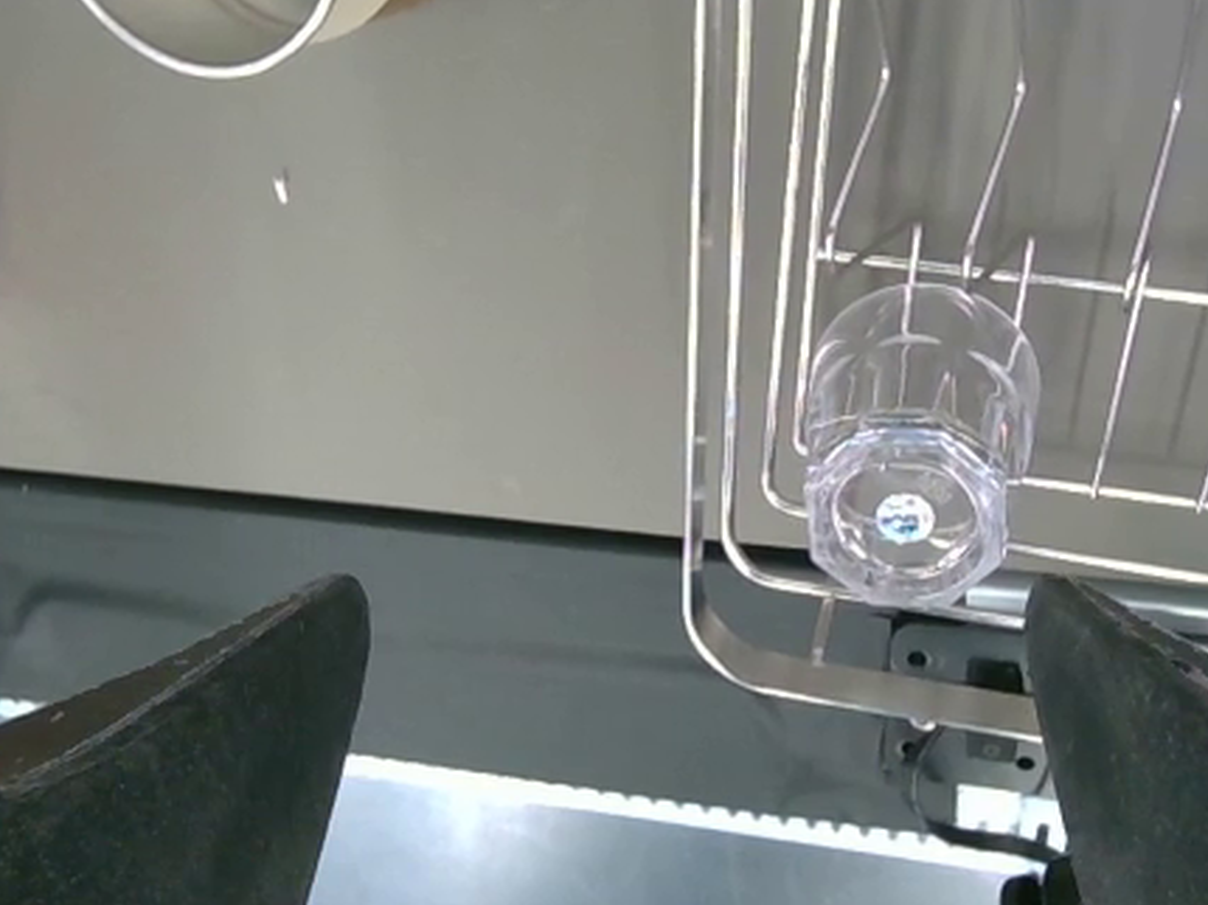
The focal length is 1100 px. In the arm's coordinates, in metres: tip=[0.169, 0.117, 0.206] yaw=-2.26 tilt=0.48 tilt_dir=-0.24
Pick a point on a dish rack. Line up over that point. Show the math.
Dish rack: at (1206, 68)
Where the gripper would land: (852, 234)
Error right in the picture ≈ 0.089 m
Error up in the picture ≈ 0.050 m
Picture right, in the arm's axes = (cos(yaw), sin(yaw)) = (cos(-2.26), sin(-2.26)) = (-0.636, -0.772)
Picture up, in the arm's axes = (-sin(yaw), cos(yaw)) = (0.772, -0.636)
Move = error right · picture right + error up · picture up = 0.089 · (-0.636, -0.772) + 0.050 · (0.772, -0.636) = (-0.018, -0.101) m
Goal = tip + move = (0.169, 0.117) + (-0.018, -0.101) = (0.151, 0.016) m
Distance to move = √((-0.018)² + (-0.101)²) = 0.103 m
Lined up before moving (within 0.02 m)? 0.103 ≥ 0.02, so no
